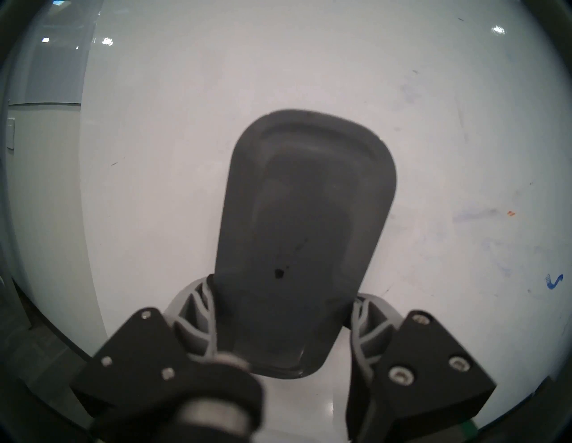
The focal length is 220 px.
| the eraser at pixel (297,241) range from camera | 8.7 cm |
| required jaw opening for the eraser at pixel (297,241) | 6.5 cm |
